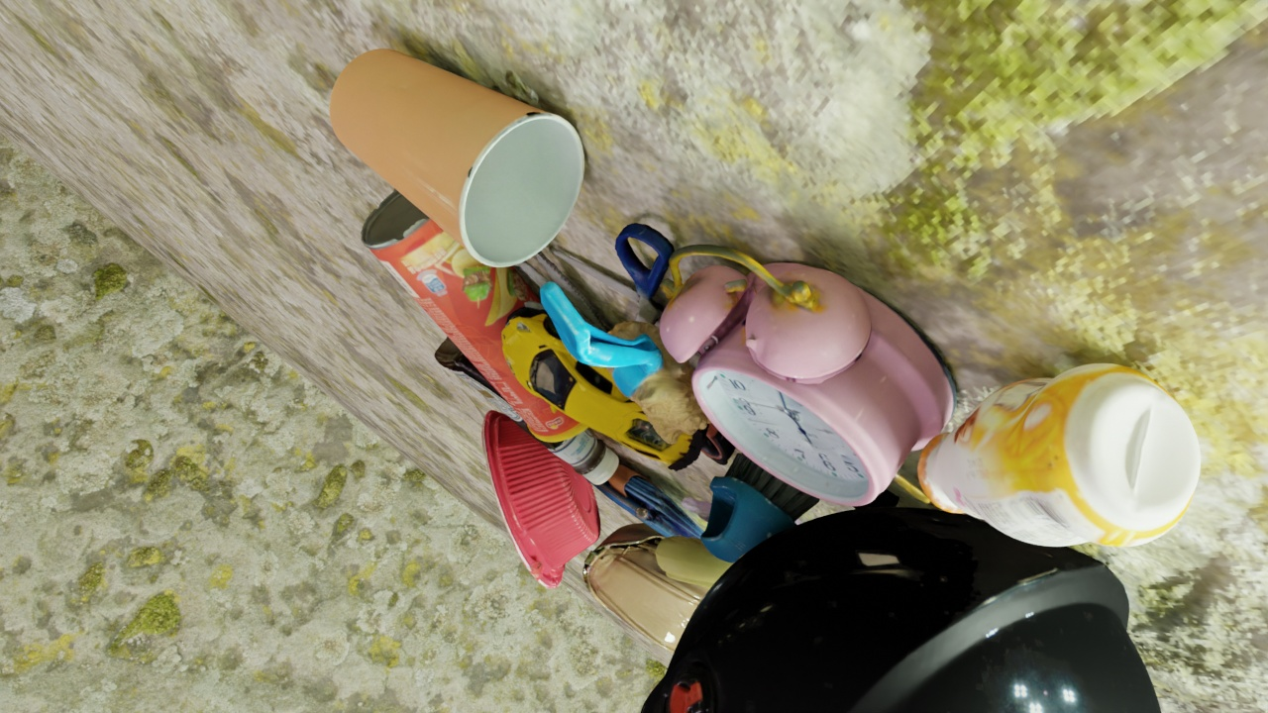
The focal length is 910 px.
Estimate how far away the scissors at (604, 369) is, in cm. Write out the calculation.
Opposite edges: (520, 313), (729, 458)
Actual span across the view ~ 18.1 cm
Apparent span = sqrt((729 - 520)**2 + (458 - 313)**2) = 254 px
Depth = focal length * actual span / apparent span = 910 * 18.1 / 254 = 64.8 cm
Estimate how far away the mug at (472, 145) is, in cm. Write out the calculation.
Opposite edges: (330, 111), (573, 208)
Actual span across the view ~ 13.2 cm
Apparent span = sqrt((573 - 330)**2 + (208 - 111)**2) = 262 px
Depth = focal length * actual span / apparent span = 910 * 13.2 / 262 = 45.8 cm
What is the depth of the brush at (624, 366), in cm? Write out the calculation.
Opposite edges: (547, 282), (706, 428)
Actual span across the view ~ 10.6 cm
Apparent span = sqrt((706 - 547)**2 + (428 - 282)**2) = 216 px
Depth = focal length * actual span / apparent span = 910 * 10.6 / 216 = 44.7 cm
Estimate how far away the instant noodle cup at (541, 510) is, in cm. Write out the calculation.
Opposite edges: (488, 412), (560, 581)
Actual span across the view ~ 18.7 cm
Apparent span = sqrt((560 - 488)**2 + (581 - 412)**2) = 184 px
Depth = focal length * actual span / apparent span = 910 * 18.7 / 184 = 92.5 cm
